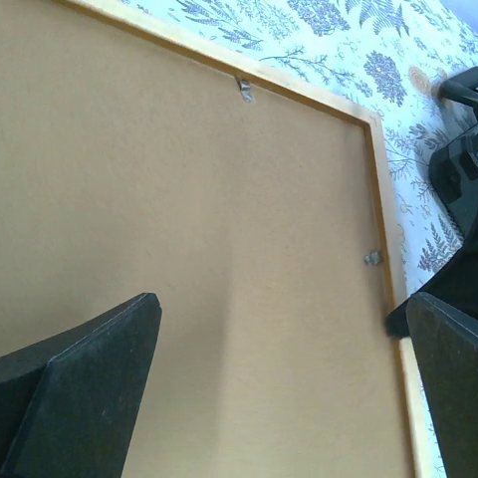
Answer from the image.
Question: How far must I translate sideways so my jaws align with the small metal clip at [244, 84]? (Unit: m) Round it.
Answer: Left by 0.03m.

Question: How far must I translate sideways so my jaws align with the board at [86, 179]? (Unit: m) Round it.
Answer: Left by 0.11m.

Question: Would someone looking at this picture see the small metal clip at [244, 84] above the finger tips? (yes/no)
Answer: Yes.

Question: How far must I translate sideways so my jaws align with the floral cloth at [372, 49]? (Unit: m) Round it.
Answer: Right by 0.08m.

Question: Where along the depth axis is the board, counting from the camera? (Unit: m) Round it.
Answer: 0.22m.

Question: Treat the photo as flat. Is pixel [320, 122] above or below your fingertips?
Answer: Above.

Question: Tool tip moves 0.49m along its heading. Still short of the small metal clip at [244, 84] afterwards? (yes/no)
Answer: No.

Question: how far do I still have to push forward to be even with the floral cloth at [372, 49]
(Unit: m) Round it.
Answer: 0.34m.

